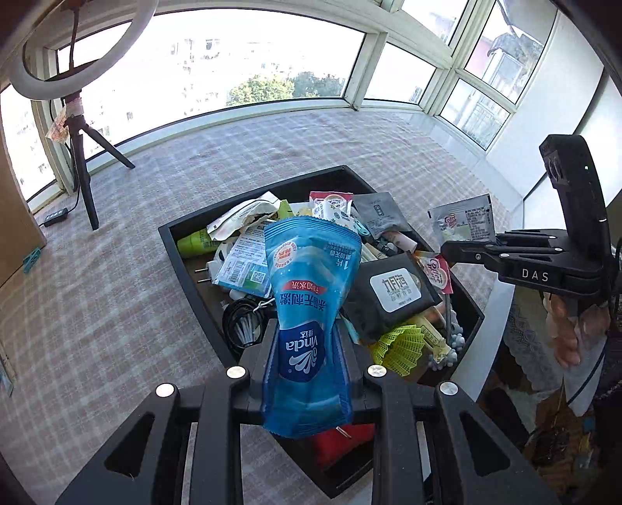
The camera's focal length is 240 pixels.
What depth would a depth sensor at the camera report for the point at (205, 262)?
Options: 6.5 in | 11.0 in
11.0 in
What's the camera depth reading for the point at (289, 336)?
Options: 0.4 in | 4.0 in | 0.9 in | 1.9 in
4.0 in
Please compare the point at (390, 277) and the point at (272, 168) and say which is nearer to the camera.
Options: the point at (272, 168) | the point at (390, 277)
the point at (390, 277)
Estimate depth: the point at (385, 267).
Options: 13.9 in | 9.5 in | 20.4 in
9.5 in
